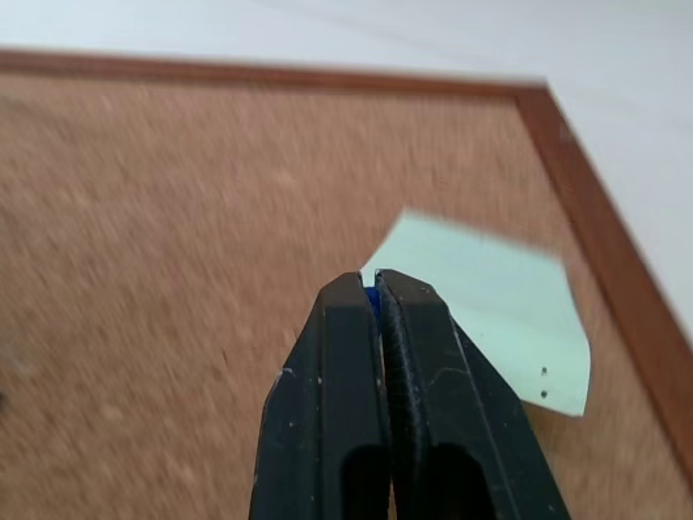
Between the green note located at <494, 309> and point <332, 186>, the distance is 7.0 centimeters.
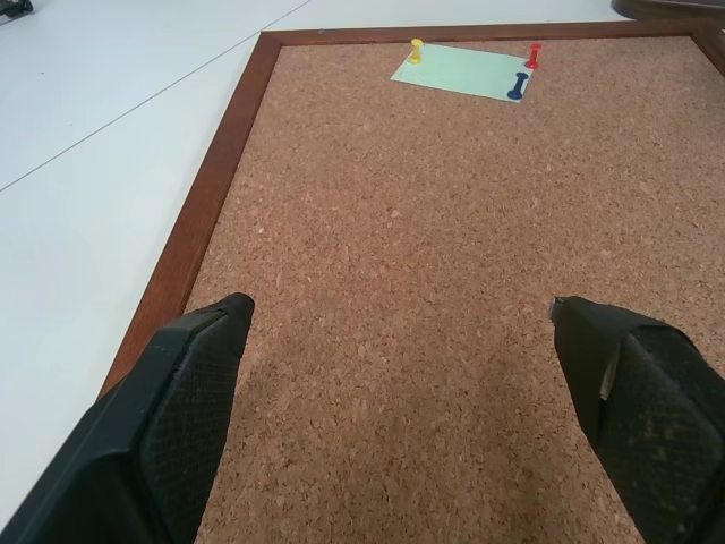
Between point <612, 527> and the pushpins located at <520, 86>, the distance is 21.7 centimeters.
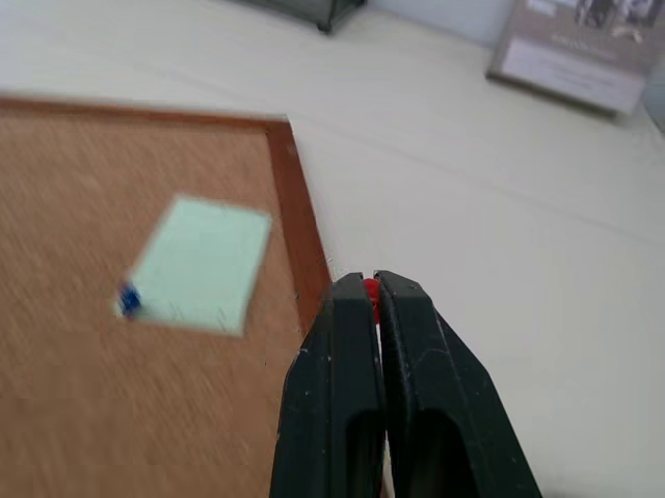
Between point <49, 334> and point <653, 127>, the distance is 77.3 centimeters.
